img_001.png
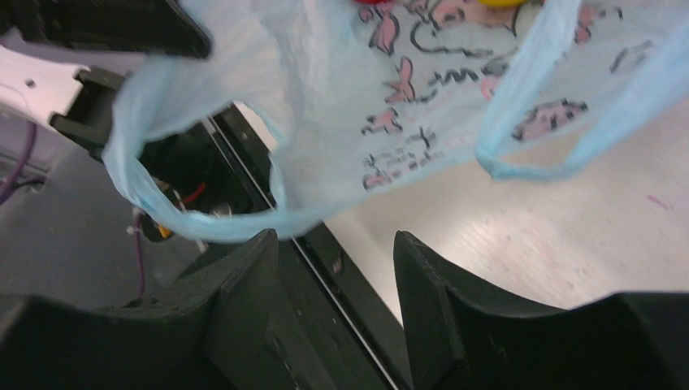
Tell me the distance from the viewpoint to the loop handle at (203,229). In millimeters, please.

189 millimetres

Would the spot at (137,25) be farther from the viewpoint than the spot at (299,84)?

no

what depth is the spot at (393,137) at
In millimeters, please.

302 millimetres

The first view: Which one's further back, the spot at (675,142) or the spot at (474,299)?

the spot at (675,142)

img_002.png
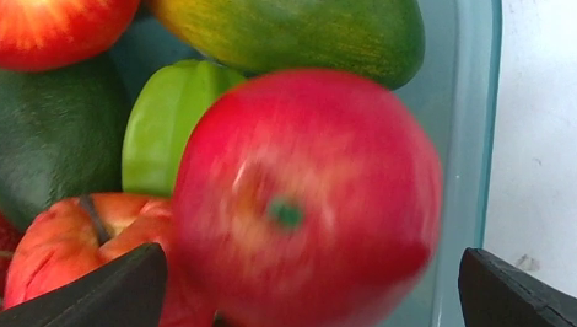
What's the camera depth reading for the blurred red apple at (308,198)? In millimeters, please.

126 millimetres

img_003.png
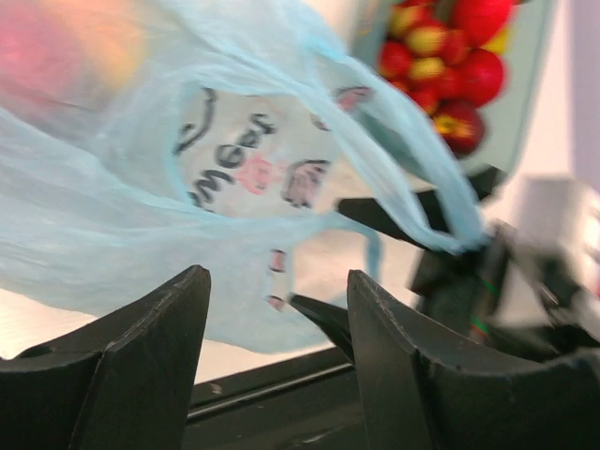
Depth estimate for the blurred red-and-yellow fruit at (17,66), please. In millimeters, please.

308 millimetres

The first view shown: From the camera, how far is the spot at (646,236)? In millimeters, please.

235 millimetres

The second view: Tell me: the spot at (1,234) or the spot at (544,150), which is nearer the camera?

the spot at (1,234)

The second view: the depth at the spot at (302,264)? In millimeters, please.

127 millimetres

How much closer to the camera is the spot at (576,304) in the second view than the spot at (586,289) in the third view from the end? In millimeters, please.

142 millimetres

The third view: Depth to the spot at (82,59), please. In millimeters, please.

330 millimetres

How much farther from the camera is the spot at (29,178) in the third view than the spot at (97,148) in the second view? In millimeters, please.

120 millimetres

